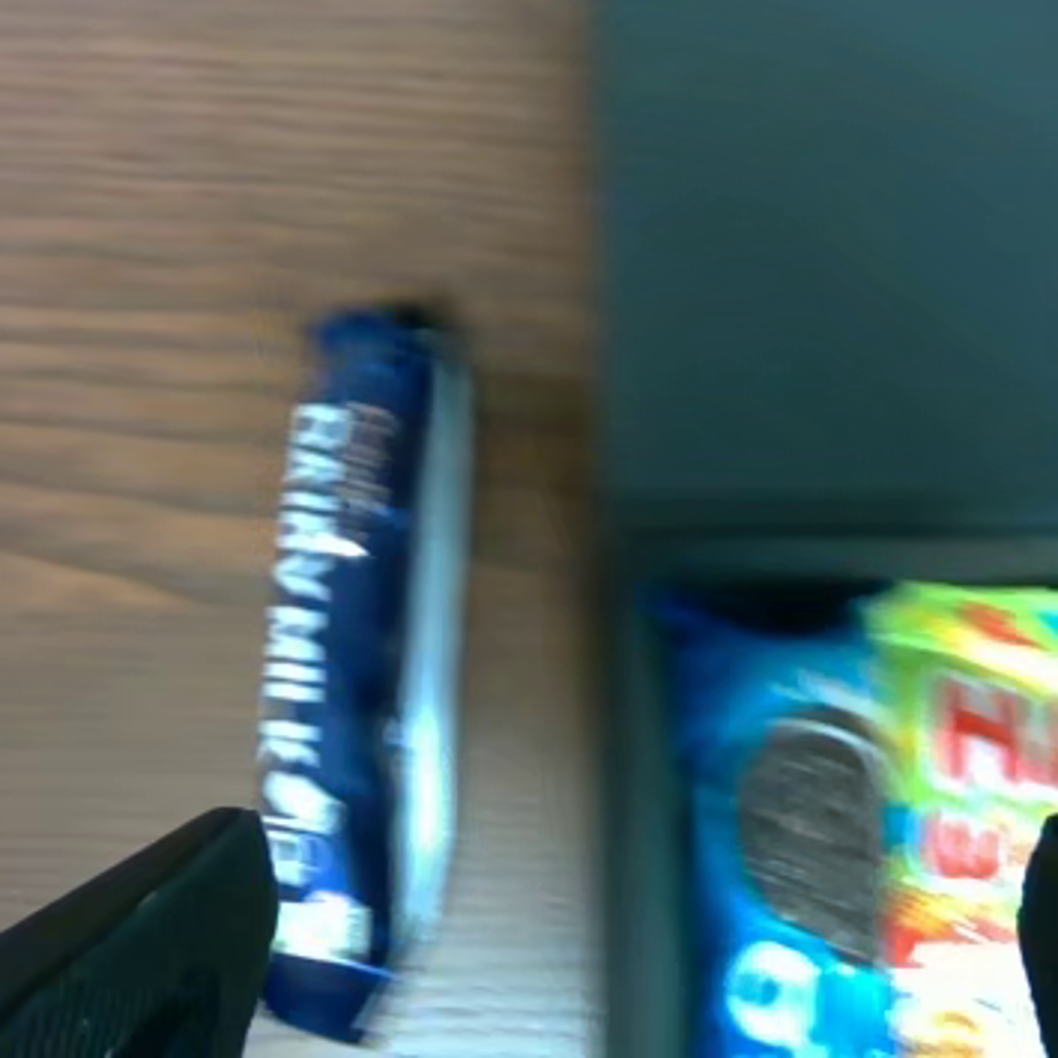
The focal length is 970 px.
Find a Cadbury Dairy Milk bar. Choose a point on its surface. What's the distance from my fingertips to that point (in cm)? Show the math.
Where the fingertips would meet: pixel (630, 865), depth: about 9.5 cm
Cadbury Dairy Milk bar: pixel (372, 536), depth: about 19.7 cm
Forward = object depth - fingertip depth = 19.7 - 9.5 = 10.2 cm
Right of the fingertips: about -5.4 cm
Down from the fingertips: about -3.1 cm
Total distance = sqrt(forward^2 + right^2 + down^2) = sqrt(10.2^2 + (-5.4)^2 + (-3.1)^2) = 12.0 cm
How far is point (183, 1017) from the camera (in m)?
0.081
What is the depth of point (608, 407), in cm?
15.5
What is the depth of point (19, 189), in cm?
23.0
